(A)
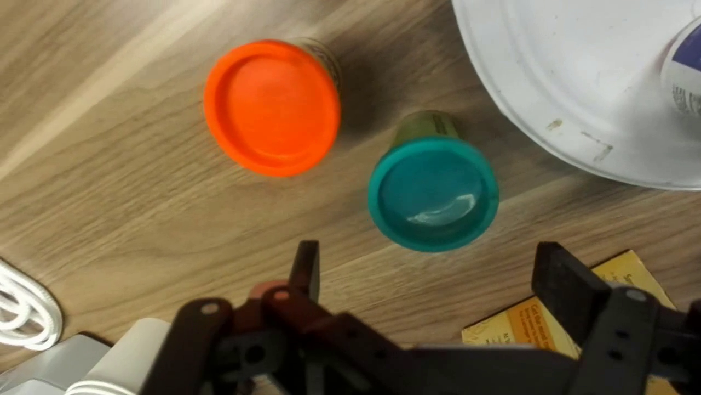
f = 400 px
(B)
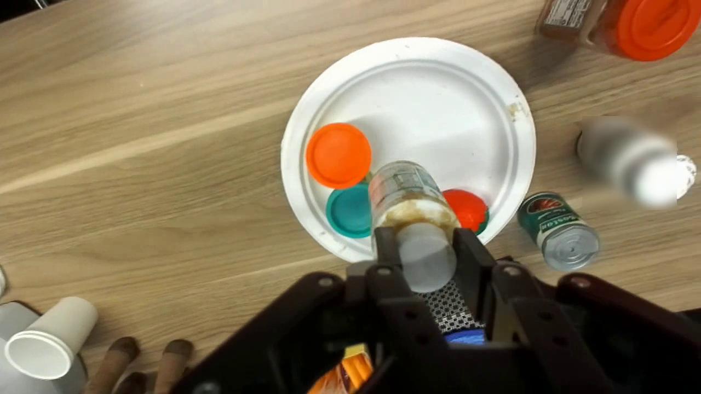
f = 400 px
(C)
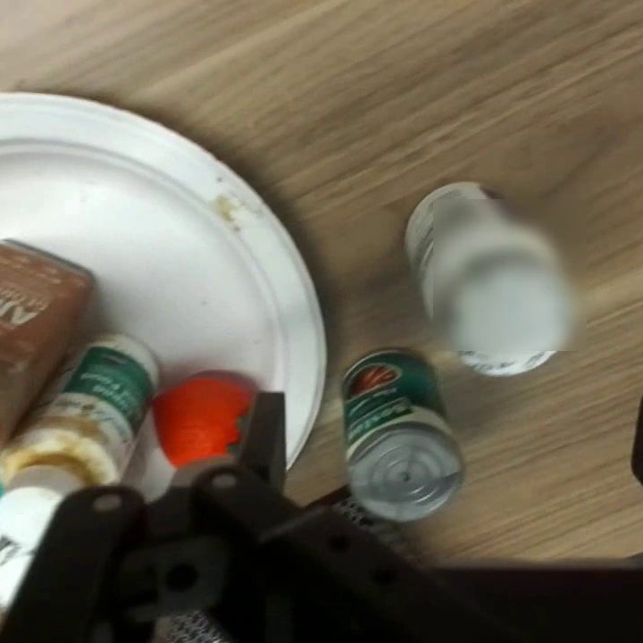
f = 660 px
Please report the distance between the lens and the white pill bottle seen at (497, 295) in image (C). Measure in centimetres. Approx. 20.0 cm.
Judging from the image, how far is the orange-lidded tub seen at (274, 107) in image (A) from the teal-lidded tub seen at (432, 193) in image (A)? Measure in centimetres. Approx. 7.0 cm.
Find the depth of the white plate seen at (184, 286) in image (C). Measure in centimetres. Approx. 28.3 cm.
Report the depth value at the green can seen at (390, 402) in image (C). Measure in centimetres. Approx. 26.5 cm.
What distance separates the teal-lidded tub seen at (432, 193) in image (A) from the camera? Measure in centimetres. Approx. 16.0 cm.
